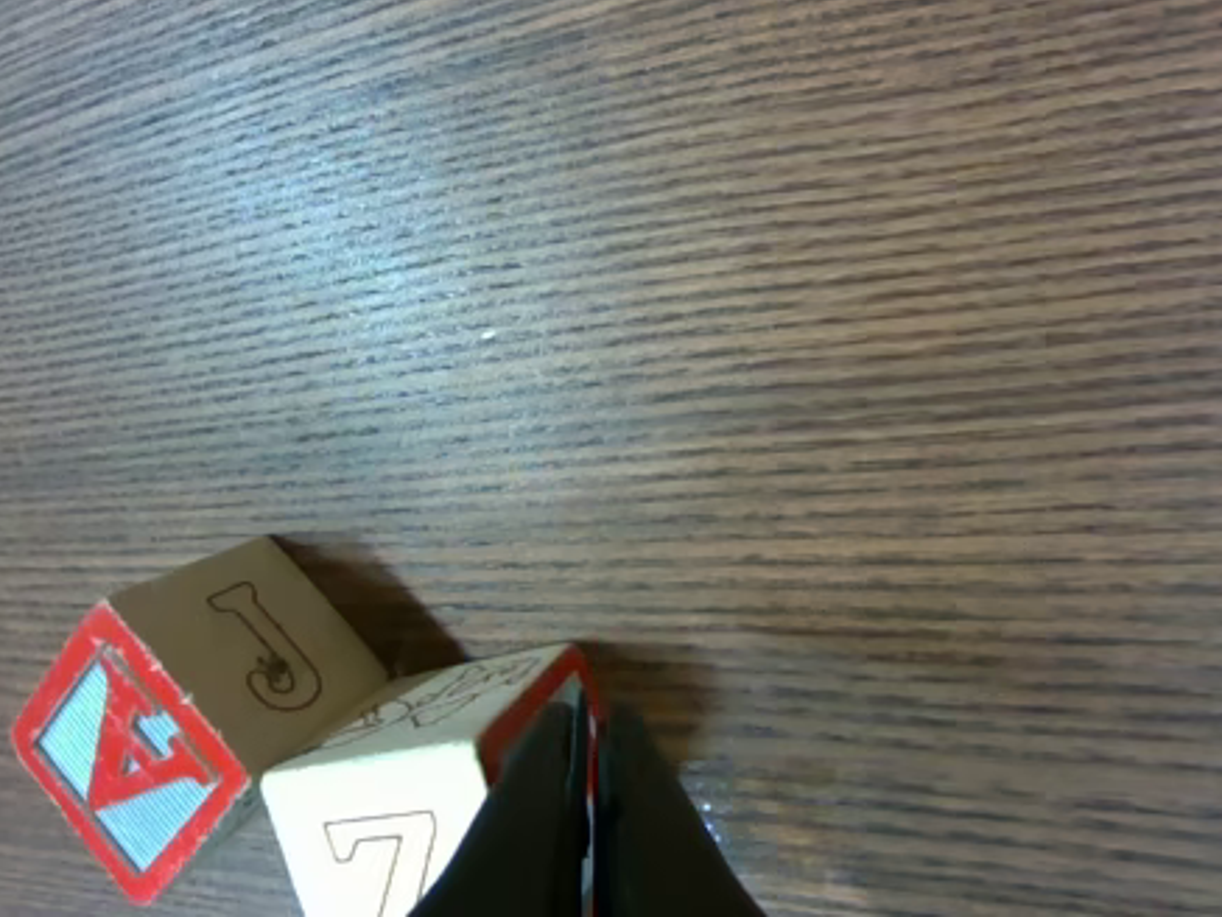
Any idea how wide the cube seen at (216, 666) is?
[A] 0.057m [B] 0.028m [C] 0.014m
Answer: [B] 0.028m
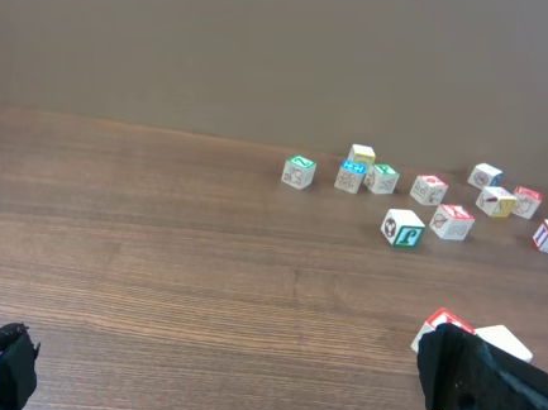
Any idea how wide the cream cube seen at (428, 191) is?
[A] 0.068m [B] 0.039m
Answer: [B] 0.039m
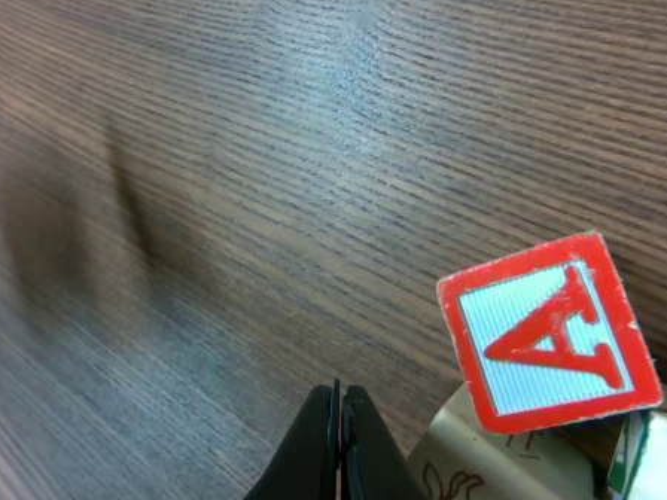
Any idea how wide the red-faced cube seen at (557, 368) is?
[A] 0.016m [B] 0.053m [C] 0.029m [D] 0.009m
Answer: [C] 0.029m
